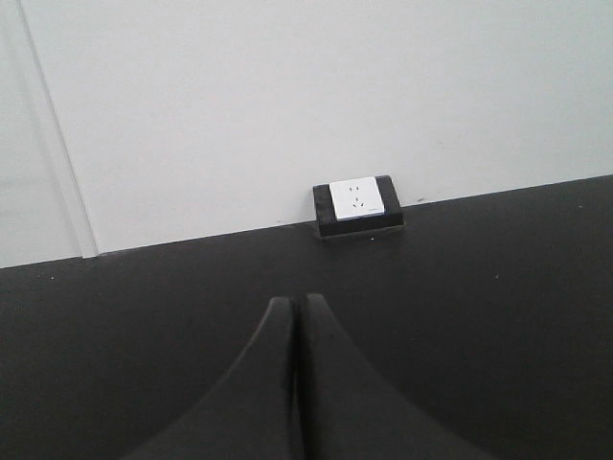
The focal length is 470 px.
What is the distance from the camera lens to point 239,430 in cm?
6.3

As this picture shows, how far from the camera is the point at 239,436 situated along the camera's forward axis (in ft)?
0.20

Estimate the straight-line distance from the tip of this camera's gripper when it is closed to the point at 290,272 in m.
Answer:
0.58

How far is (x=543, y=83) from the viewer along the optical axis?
2.743 ft

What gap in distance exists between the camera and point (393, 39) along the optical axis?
31.30 inches

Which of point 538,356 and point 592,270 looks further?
point 592,270

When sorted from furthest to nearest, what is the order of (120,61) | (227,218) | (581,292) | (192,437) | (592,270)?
(227,218), (120,61), (592,270), (581,292), (192,437)

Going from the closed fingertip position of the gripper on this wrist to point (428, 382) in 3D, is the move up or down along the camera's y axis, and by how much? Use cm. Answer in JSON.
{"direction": "down", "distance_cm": 13.5}

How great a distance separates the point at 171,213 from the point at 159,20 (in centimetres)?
33.1

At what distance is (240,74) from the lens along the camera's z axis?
0.80 meters

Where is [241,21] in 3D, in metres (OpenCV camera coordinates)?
(-0.089, -0.301, 0.772)

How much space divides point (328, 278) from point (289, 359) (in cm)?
58.3

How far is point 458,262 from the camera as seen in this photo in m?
0.66

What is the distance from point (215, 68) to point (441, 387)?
60.2cm

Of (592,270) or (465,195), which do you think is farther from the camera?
(465,195)

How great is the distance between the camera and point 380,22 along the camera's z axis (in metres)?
0.78

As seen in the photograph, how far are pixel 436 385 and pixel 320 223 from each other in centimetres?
40.3

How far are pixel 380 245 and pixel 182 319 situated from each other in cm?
32.1

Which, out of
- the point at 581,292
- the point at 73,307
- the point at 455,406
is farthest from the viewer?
the point at 73,307

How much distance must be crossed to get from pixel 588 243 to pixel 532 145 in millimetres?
275

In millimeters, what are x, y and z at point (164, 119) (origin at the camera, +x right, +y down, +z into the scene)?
(-229, -151, 818)

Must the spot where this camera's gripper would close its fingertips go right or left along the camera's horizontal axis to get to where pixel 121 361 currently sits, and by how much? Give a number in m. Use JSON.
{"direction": "left", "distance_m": 0.202}

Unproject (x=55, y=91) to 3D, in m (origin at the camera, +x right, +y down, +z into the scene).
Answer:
(-0.402, -0.191, 0.791)

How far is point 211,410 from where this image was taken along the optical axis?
69 millimetres

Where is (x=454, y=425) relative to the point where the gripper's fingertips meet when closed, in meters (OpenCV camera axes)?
(0.129, 0.150, 0.269)

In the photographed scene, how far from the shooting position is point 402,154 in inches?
34.08

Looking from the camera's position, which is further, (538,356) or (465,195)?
(465,195)
